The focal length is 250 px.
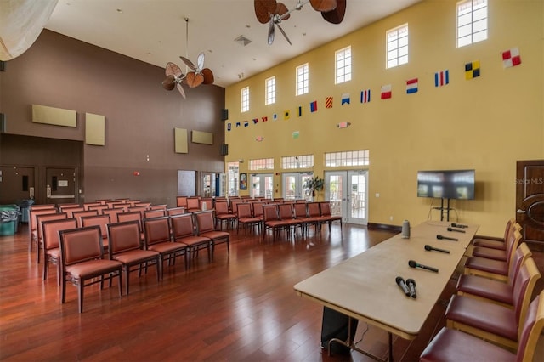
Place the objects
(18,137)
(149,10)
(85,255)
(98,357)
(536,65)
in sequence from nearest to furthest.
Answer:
(98,357), (85,255), (536,65), (149,10), (18,137)

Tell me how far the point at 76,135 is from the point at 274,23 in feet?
29.1

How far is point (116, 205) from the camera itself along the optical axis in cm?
709

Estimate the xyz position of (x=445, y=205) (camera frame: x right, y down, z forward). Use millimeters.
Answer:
(4773, 665, 6949)

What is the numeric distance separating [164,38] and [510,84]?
10.5 meters

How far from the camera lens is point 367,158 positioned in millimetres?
8531

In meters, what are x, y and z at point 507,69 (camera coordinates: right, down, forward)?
(5.58, -2.65, 5.99)

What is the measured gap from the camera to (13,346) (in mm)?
2217

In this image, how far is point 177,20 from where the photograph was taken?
8.22 meters

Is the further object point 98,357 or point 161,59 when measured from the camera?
point 161,59

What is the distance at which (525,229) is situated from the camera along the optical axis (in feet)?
19.0

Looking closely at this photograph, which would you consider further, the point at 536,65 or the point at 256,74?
the point at 256,74

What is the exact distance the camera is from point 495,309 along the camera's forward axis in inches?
74.4

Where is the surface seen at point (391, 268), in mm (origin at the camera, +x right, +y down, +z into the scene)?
(1049, 765, 2223)

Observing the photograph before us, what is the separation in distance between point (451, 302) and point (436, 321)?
0.90 meters

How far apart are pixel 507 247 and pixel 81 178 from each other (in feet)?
40.5

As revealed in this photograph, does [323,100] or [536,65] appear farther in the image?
[323,100]

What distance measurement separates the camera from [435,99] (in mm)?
7059

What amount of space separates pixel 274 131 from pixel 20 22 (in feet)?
32.1

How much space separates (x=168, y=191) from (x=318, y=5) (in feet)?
35.0

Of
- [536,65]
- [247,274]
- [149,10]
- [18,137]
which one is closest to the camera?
[247,274]

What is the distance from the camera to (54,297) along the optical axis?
3.15 metres

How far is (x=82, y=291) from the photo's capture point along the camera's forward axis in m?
2.80
